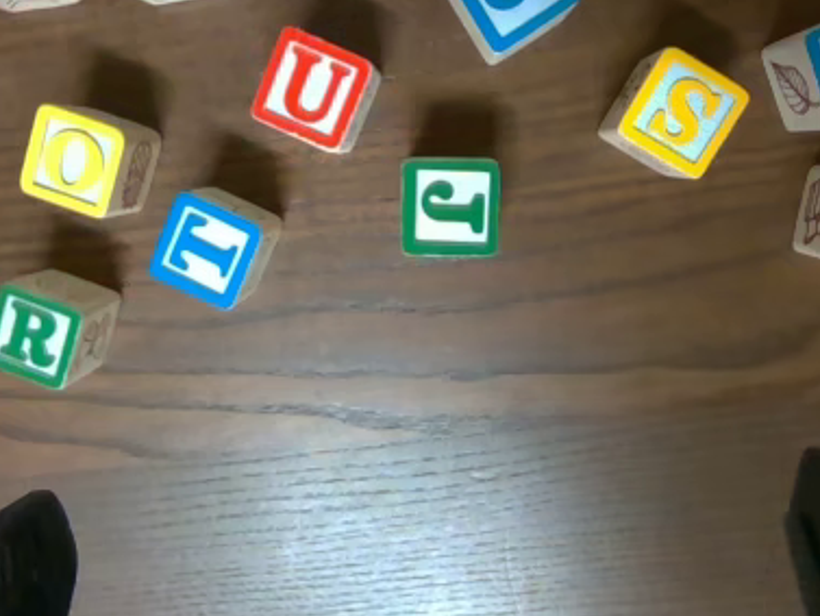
1. Camera view: the red-framed cube at <320, 81> left or right of the gripper? Tell me briefly.
Pretty sure it's left.
2. Work out how far the gripper fingertips are from the yellow-faced cube at <94, 153>. Report lengths in millimetres. Tell me briefly.
approx 177 mm
3. What's the z-distance of the red-framed cube at <320, 81> from the camera (millimetres)? Tell me briefly.
Around 216 mm.
